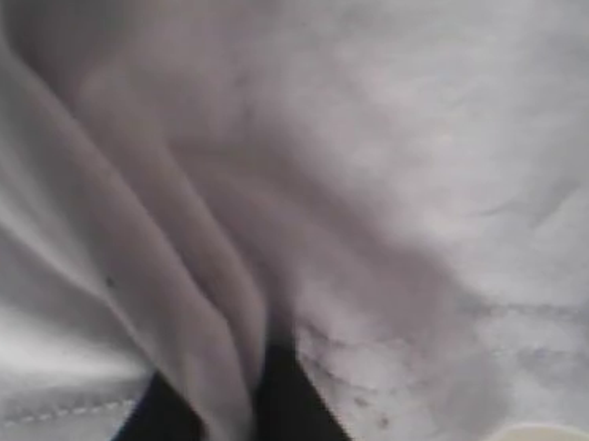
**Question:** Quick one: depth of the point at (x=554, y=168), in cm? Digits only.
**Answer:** 12.0

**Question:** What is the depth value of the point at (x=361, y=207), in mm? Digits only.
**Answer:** 116

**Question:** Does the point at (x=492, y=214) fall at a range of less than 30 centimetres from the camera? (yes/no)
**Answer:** Yes.

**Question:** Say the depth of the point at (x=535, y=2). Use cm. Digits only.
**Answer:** 10.9

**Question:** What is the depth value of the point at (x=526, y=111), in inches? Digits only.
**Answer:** 4.5

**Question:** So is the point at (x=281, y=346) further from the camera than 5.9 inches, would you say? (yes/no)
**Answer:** No.

